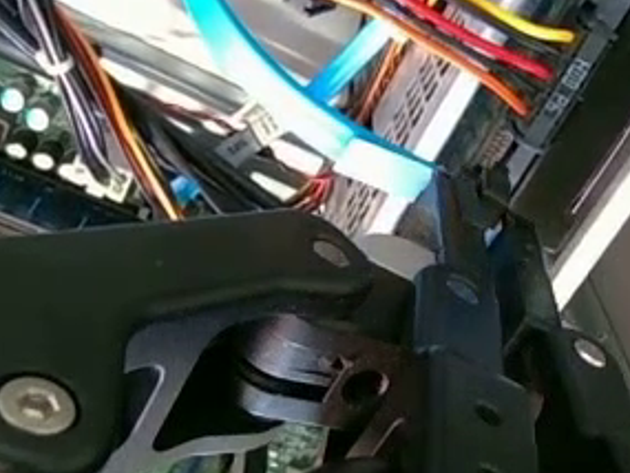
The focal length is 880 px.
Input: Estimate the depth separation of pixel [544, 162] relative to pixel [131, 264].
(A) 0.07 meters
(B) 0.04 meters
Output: A
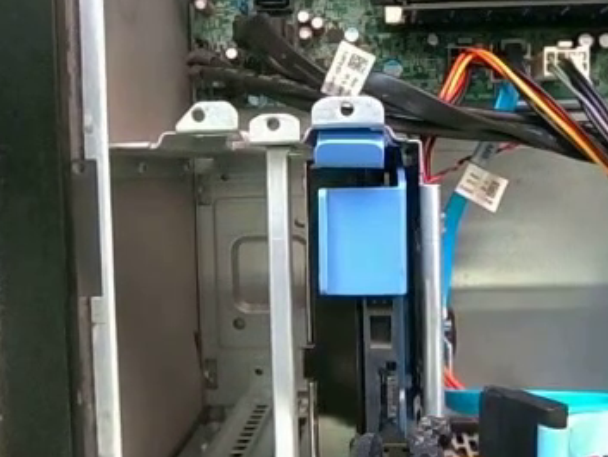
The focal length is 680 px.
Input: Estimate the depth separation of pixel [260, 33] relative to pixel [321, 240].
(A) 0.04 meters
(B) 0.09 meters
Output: B
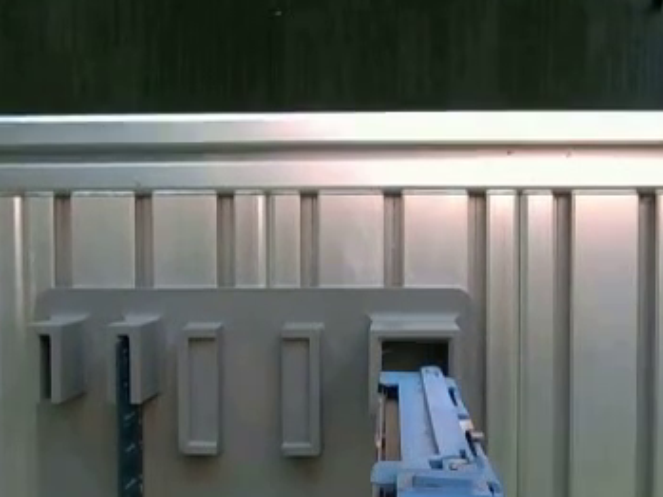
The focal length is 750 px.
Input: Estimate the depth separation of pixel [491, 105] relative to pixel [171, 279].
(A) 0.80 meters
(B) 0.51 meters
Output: A
